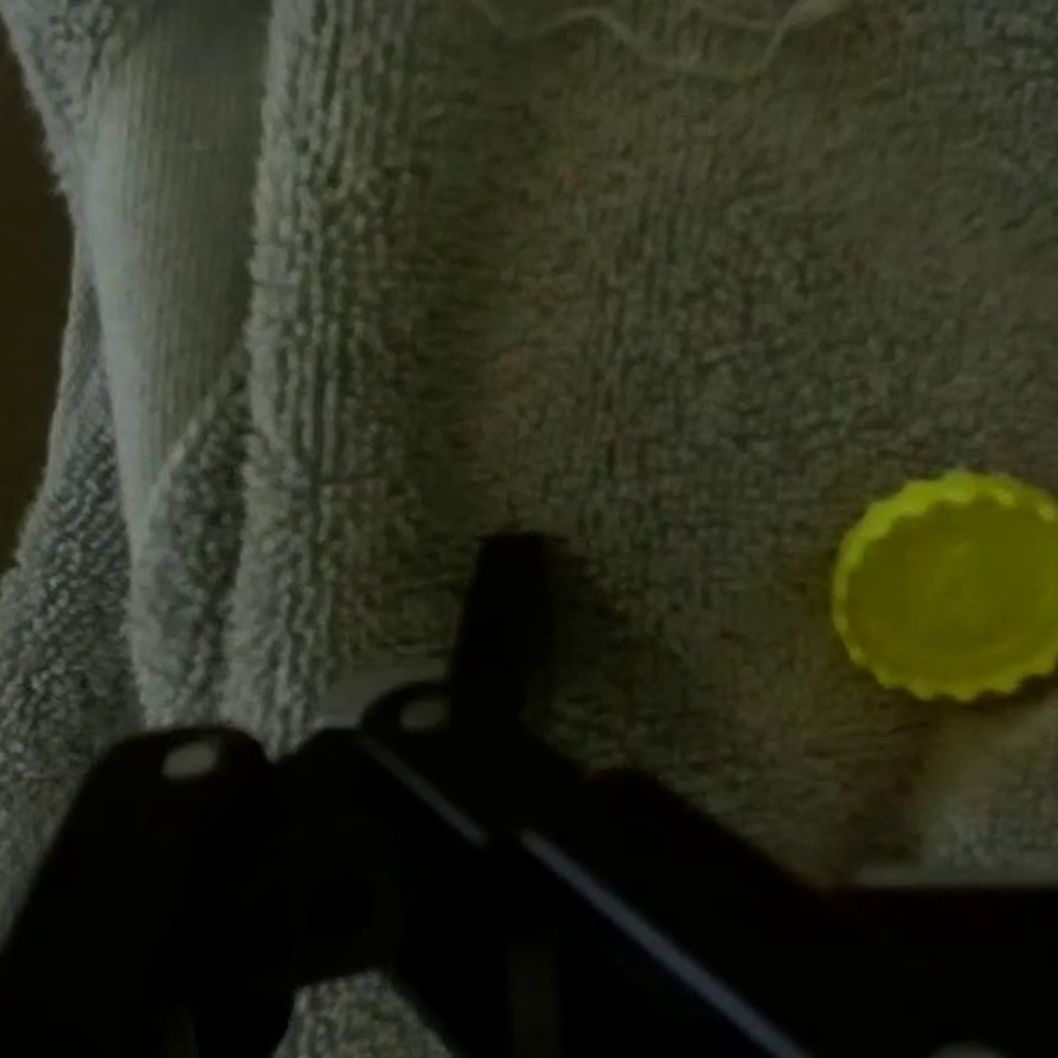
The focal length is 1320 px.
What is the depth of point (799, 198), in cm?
14.8
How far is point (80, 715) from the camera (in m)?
0.178
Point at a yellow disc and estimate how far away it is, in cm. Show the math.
Pixel: (963, 578)
Edges: (916, 483), (1010, 690)
Size in the image = √((1010 - 916)² + (690 - 483)²) = 227 px
Physical size ≈ 2.7 cm
Depth = focal length × physical size / size in the image = 1320 × 2.7 / 227 = 15.7 cm
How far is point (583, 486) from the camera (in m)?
0.153
